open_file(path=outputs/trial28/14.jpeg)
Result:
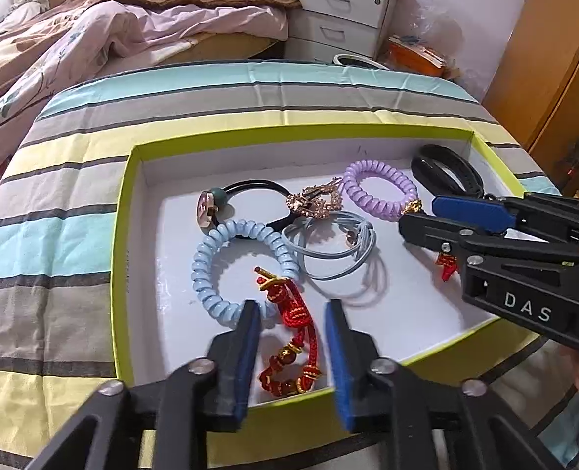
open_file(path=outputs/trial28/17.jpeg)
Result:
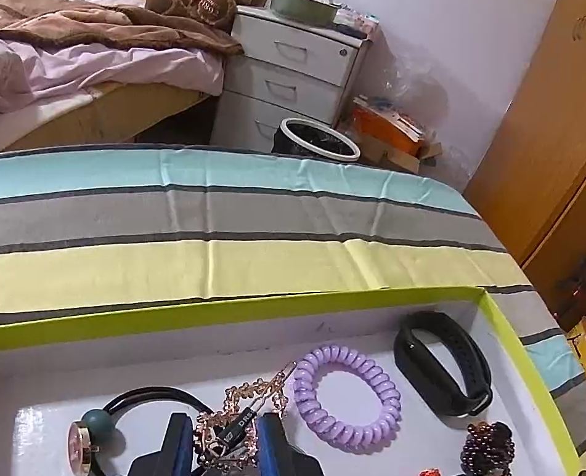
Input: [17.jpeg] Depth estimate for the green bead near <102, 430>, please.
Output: 10.9 cm
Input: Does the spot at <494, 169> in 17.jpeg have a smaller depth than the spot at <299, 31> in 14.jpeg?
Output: no
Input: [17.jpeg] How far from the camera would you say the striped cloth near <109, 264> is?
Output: 18.7 cm
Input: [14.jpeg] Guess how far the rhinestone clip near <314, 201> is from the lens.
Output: 18.5 cm
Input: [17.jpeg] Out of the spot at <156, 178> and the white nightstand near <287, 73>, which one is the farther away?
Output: the white nightstand near <287, 73>
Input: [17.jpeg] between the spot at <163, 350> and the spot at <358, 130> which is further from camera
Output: the spot at <358, 130>
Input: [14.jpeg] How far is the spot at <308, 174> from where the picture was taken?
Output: 20.6 cm
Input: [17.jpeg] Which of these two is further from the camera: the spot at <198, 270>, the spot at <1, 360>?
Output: the spot at <198, 270>
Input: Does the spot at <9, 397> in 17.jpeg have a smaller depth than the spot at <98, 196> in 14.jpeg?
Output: yes
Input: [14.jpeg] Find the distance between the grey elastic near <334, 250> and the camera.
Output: 17.1 cm
